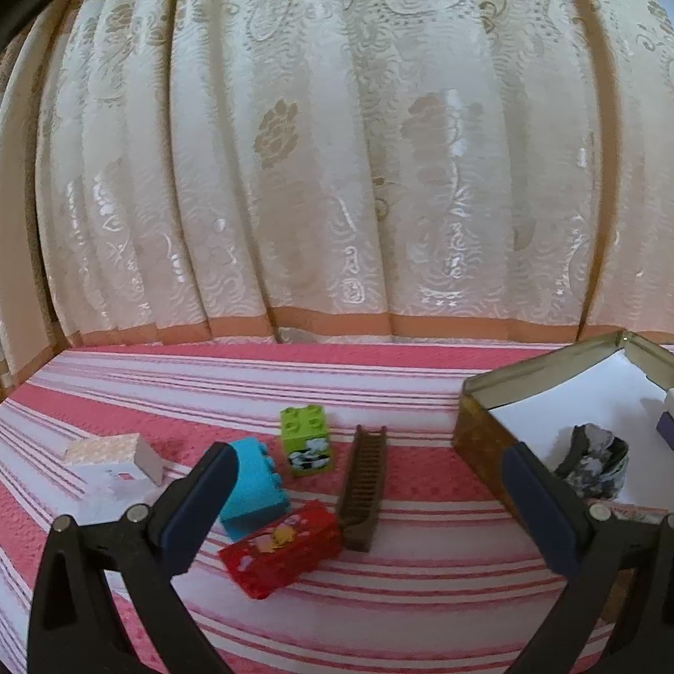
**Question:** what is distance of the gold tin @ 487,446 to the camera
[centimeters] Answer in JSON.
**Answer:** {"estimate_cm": 19}

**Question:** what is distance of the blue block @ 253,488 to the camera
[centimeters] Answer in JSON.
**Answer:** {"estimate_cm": 16}

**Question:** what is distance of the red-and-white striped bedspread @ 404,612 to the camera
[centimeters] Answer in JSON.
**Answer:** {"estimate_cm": 12}

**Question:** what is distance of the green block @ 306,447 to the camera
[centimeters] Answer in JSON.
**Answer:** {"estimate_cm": 20}

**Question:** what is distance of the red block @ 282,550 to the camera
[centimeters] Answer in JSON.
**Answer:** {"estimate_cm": 13}

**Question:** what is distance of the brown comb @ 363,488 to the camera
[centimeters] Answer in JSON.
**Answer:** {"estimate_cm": 19}

